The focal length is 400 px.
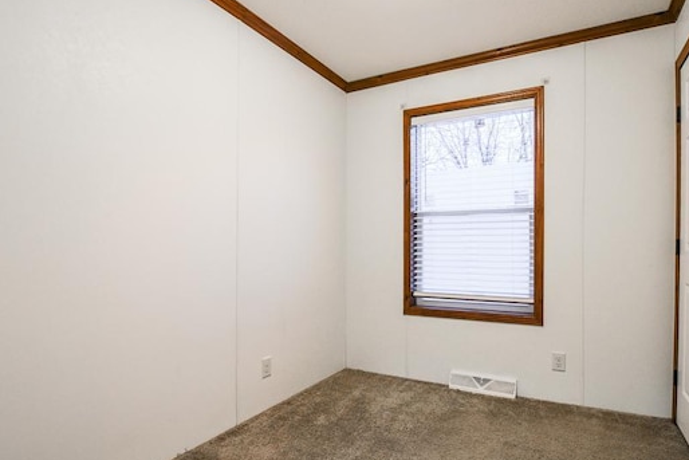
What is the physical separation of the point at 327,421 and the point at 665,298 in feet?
7.29

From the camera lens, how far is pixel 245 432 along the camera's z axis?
2.32m

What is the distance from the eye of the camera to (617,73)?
2548 millimetres

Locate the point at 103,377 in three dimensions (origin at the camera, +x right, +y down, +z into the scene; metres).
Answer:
(-1.04, 0.64, 1.74)

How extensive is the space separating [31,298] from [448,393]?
2.55 metres

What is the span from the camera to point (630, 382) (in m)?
2.49

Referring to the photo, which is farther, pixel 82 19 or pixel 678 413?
pixel 678 413

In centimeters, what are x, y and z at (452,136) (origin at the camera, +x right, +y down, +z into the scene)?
(86, -75, 314)

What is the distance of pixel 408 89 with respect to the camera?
3.30m

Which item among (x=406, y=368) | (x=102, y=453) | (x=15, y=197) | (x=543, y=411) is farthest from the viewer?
(x=406, y=368)

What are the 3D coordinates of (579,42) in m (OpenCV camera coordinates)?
(1.60, -1.28, 2.66)

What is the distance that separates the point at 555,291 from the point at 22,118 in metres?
3.04

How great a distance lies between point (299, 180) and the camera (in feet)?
9.83

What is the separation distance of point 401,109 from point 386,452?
252 cm

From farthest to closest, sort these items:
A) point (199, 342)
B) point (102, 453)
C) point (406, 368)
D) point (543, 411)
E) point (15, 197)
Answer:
point (406, 368), point (543, 411), point (199, 342), point (102, 453), point (15, 197)

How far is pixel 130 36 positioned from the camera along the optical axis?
1868 mm

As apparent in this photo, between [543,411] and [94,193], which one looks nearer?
[94,193]

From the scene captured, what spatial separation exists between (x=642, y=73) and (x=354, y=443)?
9.39 feet

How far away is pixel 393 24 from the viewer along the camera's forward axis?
262 centimetres

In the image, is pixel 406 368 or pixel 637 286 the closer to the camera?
pixel 637 286

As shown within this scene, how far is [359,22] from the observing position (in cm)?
260

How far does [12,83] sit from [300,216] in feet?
5.96

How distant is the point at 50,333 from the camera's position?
1564 millimetres
